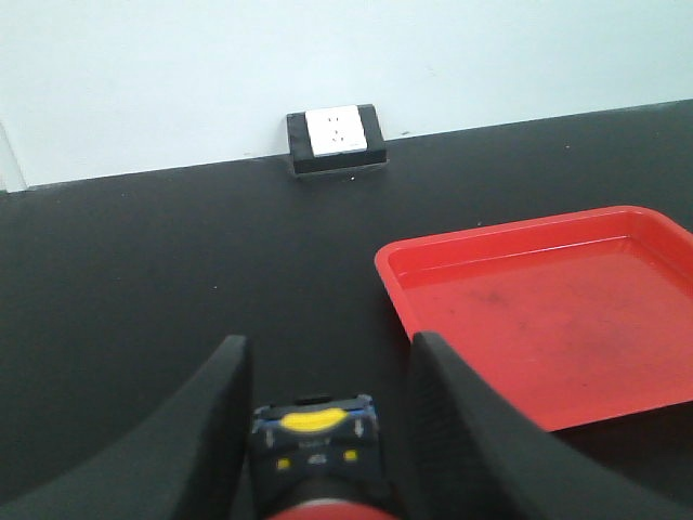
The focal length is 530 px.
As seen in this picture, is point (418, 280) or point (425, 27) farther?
point (425, 27)

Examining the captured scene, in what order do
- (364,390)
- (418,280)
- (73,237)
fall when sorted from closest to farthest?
(364,390) → (418,280) → (73,237)

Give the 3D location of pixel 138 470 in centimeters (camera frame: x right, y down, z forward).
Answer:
(-2.4, 2.9, 6.6)

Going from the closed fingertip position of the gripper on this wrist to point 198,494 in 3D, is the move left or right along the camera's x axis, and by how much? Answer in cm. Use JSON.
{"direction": "left", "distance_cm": 1.7}

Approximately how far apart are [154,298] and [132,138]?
0.37 metres

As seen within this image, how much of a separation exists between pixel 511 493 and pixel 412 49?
2.829 feet

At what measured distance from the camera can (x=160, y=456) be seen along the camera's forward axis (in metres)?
0.07

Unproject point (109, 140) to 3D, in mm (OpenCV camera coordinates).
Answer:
(-355, -151, 847)

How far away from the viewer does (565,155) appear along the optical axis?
82.1 cm

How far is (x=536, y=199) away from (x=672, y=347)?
0.29m

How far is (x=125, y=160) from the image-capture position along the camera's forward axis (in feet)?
2.85

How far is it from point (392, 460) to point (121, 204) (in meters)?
0.57

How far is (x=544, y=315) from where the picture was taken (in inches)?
20.25

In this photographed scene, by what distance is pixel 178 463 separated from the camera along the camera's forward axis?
0.07 m

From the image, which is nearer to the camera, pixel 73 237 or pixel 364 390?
pixel 364 390

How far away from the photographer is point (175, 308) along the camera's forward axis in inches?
22.39

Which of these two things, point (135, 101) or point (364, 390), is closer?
point (364, 390)

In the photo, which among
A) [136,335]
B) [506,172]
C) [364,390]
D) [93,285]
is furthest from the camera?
[506,172]

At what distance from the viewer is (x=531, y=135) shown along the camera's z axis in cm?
89.7

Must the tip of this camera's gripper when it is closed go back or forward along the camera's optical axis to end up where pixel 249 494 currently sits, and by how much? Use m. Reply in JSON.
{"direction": "forward", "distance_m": 0.266}

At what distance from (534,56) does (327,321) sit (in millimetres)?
627

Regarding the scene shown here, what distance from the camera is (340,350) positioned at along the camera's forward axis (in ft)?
1.63

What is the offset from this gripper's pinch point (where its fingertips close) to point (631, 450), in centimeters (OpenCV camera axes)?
(21.4, 12.5, 27.1)

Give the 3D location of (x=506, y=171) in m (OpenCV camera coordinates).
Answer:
(0.251, -0.095, 0.791)

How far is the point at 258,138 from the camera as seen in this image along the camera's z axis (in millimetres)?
886

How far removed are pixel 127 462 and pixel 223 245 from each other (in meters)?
0.61

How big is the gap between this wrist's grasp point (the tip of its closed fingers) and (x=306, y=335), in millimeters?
403
